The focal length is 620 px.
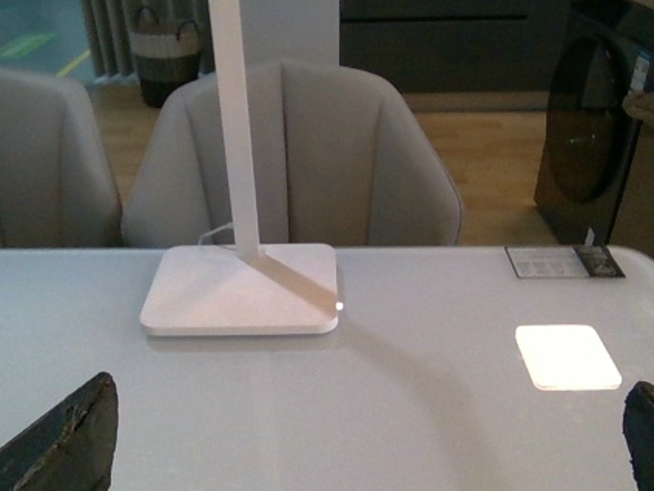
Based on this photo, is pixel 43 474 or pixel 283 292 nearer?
pixel 43 474

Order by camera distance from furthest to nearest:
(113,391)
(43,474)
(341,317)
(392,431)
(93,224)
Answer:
1. (93,224)
2. (341,317)
3. (392,431)
4. (113,391)
5. (43,474)

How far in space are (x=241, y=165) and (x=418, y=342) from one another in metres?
0.28

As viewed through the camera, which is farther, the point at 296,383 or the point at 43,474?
the point at 296,383

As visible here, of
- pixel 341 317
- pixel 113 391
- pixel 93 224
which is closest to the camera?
pixel 113 391

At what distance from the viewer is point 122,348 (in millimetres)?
662

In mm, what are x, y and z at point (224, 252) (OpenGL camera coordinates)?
(-132, -9, -791)

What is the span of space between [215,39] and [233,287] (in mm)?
277

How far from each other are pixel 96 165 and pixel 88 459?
3.074 ft

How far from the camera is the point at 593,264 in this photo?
0.79 metres

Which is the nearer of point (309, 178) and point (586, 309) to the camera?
point (586, 309)

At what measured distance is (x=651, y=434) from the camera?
9.2 centimetres

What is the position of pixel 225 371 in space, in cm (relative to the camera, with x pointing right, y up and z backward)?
(-10.5, -13.0, -63.2)

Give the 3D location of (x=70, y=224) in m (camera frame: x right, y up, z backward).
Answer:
(-0.410, 0.033, -0.975)

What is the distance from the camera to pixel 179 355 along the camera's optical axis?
65.3 cm

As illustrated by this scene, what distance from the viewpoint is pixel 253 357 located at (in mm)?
651

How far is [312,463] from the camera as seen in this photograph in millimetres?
531

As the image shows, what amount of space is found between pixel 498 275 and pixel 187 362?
402 millimetres

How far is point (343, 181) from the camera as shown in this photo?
0.98m

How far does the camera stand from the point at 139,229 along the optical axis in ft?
2.90

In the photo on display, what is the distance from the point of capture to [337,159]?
97.7 cm

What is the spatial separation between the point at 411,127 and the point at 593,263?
33.2cm

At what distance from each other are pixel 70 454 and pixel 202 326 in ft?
1.95
